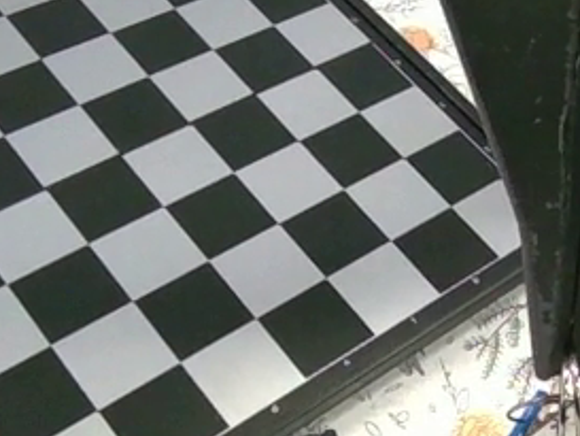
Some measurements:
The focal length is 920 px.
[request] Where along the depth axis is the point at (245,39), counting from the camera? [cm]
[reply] About 49.8 cm from the camera.
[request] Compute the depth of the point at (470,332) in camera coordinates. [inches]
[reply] It's 16.2 in away.
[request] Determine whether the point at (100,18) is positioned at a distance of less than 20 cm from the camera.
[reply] No.
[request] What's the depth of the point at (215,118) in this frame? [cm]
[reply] Approximately 46.3 cm.
